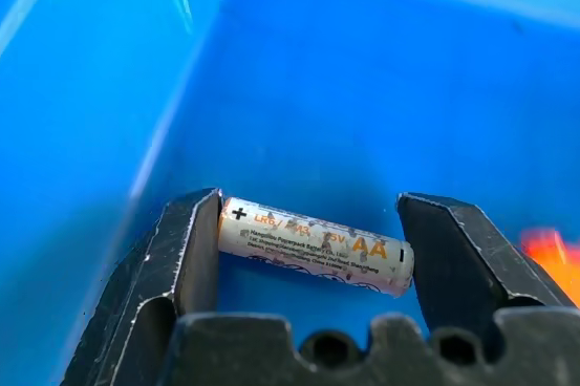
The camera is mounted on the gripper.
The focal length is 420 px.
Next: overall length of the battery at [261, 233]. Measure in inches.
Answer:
1.9 inches.
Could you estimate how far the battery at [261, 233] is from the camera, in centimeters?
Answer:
10.3 centimeters.
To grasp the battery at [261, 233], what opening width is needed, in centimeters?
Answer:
1.3 centimeters.
